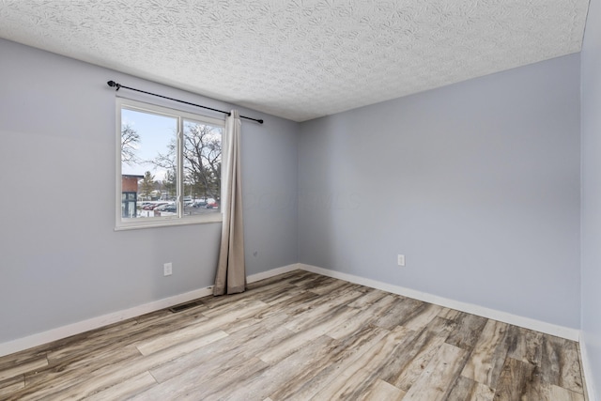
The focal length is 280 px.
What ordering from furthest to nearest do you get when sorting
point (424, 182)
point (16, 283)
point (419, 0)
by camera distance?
1. point (424, 182)
2. point (16, 283)
3. point (419, 0)

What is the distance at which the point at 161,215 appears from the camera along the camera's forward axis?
293 centimetres

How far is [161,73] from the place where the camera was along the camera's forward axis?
8.56ft

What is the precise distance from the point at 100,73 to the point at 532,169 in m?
3.89

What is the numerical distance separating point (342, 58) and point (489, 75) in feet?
4.83

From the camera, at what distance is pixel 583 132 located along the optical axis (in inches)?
81.6

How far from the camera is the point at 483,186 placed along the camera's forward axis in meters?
2.69

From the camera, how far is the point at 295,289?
346cm

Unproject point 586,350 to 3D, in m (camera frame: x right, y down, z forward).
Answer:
(1.86, 0.98, 1.81)

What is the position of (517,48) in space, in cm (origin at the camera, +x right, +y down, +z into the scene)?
(170, -119, 217)

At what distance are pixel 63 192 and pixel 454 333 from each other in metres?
3.46

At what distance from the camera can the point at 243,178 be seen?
3631mm

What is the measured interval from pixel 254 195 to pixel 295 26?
226cm

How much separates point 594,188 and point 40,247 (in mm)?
3766

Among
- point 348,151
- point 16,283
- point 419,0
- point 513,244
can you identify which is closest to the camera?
point 419,0

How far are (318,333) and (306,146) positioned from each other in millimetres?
2732

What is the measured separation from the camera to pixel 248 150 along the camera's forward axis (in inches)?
145

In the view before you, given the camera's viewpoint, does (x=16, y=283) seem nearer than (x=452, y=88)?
Yes

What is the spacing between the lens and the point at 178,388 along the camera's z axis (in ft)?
5.63

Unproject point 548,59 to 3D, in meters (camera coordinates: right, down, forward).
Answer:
(2.09, -1.19, 2.34)

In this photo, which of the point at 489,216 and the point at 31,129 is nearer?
the point at 31,129

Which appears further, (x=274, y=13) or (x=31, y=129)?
(x=31, y=129)

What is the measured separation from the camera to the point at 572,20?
1822 mm
